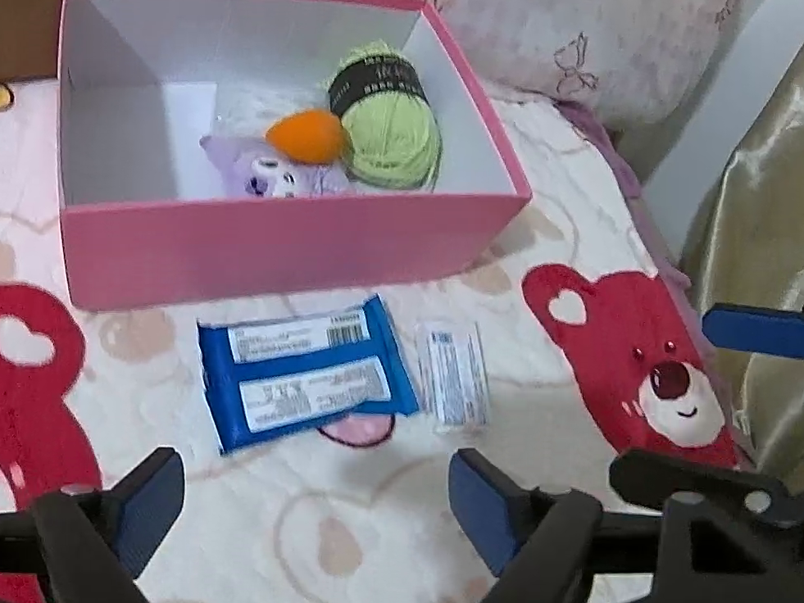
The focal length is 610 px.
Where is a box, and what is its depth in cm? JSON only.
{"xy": [147, 46], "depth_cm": 42.9}
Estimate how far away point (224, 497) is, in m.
0.349
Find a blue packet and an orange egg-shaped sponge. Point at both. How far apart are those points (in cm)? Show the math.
Blue packet: at (288, 375), depth ≈ 38.2 cm
Orange egg-shaped sponge: at (311, 134), depth ≈ 41.4 cm
Gap in the image plane ≈ 16.5 cm
Depth gap = 41.4 − 38.2 = 3.2 cm
Straight-line distance = √(gap in the image plane² + depth gap²) = √(16.5² + 3.2²) = 16.8 cm
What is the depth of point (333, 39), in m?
0.467
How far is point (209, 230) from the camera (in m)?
0.321
